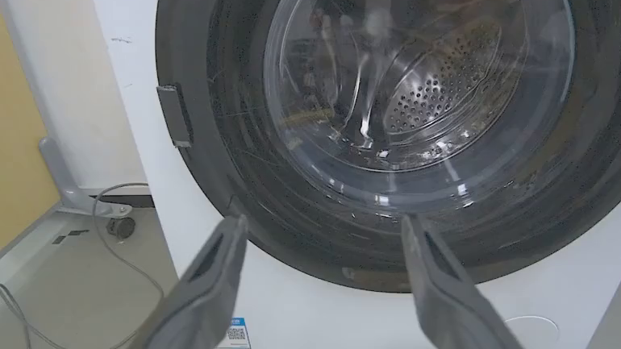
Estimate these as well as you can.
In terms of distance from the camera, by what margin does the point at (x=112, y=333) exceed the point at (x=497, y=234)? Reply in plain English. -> 12.8 inches behind.
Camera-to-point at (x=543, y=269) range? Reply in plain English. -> 19.5 inches, roughly.
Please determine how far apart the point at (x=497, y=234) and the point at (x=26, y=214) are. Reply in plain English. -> Estimated: 41.4 inches.
